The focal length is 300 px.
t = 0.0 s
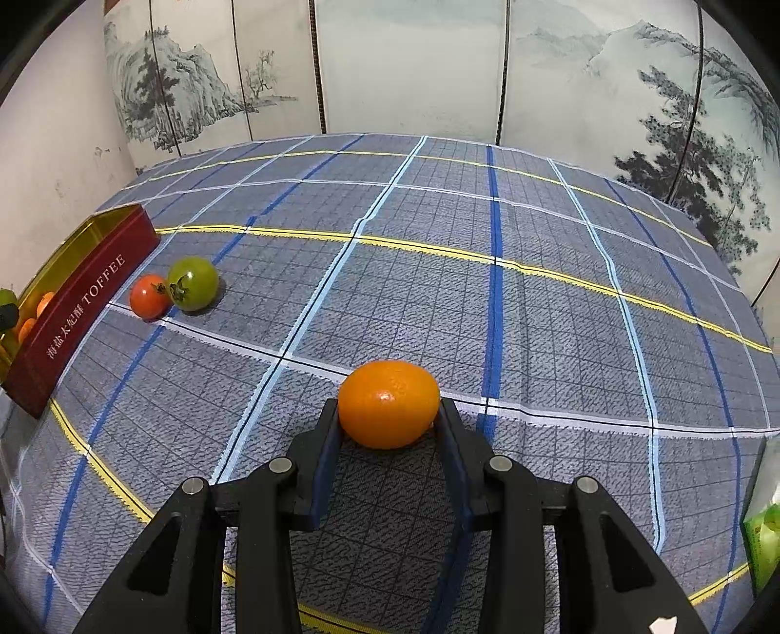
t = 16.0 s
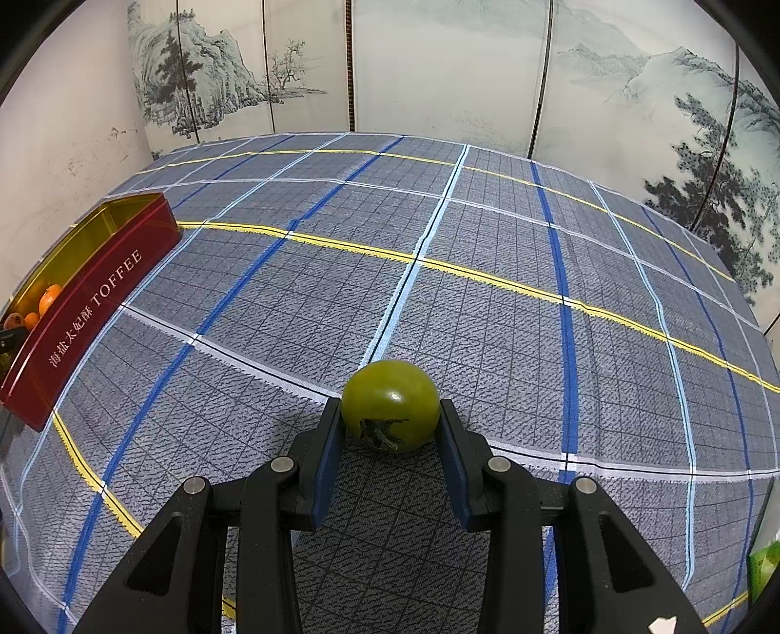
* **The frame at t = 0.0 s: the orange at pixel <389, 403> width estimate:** 1.4 inches
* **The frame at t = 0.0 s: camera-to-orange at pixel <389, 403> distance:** 3.9 inches
